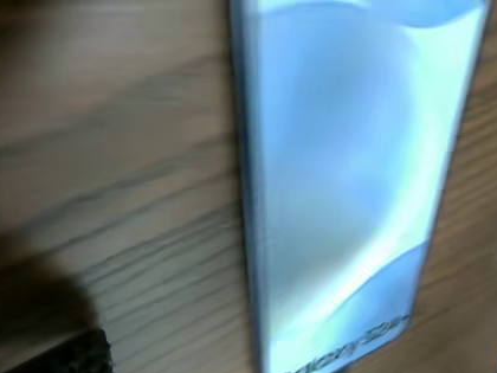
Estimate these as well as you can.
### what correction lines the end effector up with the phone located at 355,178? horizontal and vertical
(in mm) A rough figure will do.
18 to the right, 32 up

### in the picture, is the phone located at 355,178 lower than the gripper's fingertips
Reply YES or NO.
NO.

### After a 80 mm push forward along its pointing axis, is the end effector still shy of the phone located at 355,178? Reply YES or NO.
NO.

